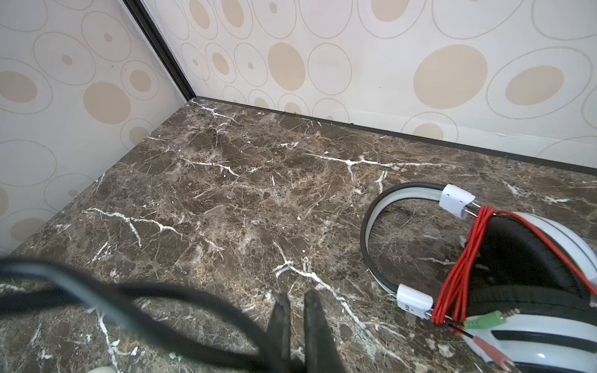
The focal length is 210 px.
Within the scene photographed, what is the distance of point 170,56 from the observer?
26.41 inches

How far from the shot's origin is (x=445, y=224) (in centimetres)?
31.6

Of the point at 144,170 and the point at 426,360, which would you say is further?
the point at 144,170

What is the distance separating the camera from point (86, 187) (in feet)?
1.96

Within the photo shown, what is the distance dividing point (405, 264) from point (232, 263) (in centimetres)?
26.5

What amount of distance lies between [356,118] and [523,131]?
29.1cm

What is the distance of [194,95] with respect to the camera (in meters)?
0.76

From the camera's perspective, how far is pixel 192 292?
0.226ft

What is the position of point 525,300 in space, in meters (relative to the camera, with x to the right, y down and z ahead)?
(0.188, 0.091, 0.173)

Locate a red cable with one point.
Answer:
(459, 274)

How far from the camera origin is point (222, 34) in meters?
0.52

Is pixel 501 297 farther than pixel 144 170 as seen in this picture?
No

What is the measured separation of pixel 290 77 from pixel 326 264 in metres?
0.42

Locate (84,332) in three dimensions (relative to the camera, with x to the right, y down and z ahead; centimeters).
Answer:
(-33.7, 21.9, 32.9)

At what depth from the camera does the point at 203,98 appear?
2.439 feet

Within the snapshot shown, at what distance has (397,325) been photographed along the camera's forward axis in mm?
257

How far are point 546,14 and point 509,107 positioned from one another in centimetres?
12.2

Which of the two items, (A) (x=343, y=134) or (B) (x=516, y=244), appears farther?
(A) (x=343, y=134)
